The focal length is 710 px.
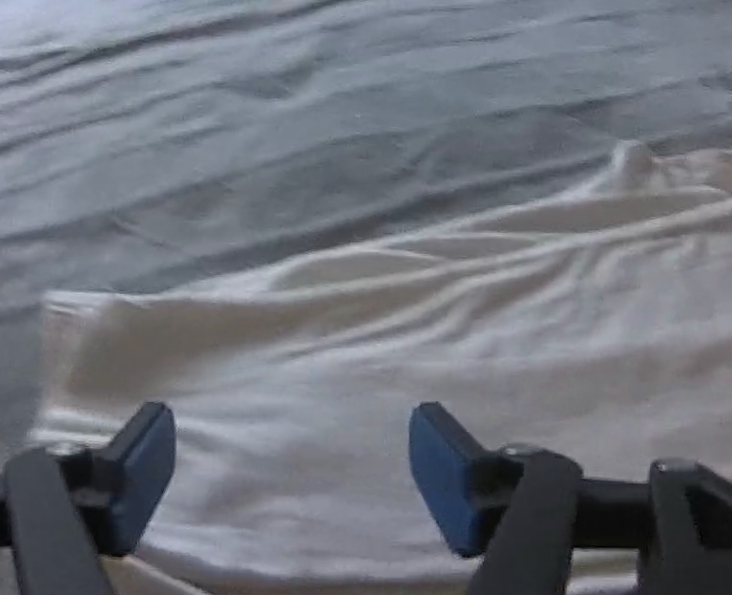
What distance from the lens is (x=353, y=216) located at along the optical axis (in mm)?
303

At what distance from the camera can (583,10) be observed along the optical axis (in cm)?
47.7

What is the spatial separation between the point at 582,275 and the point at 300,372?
108 millimetres

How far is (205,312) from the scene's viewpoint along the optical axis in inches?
9.25

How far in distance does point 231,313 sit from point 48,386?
66mm

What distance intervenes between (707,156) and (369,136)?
6.71 inches

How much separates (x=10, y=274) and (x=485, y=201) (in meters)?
0.214

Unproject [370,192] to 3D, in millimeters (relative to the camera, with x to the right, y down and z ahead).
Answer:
(2, -47, 316)

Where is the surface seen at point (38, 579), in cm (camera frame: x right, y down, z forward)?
(-3.3, 3.0, 6.4)

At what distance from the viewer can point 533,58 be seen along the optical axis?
41.5 centimetres

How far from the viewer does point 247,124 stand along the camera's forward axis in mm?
381

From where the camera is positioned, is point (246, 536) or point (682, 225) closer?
point (246, 536)

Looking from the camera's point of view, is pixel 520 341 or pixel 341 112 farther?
pixel 341 112

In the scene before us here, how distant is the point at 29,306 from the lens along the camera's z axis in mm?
276

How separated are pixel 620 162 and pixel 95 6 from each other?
1.756 feet

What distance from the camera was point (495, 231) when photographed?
0.281 metres

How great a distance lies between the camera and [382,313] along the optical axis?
247 mm

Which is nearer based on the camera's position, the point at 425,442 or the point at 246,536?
the point at 425,442

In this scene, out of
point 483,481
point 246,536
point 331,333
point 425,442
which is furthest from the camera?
point 331,333

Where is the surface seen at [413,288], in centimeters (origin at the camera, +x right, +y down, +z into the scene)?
(1.7, -0.3, 25.1)

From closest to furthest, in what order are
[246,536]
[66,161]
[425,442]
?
[425,442] < [246,536] < [66,161]

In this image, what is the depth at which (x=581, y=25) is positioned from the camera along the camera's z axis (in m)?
0.454

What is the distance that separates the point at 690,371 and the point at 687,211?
0.092 meters
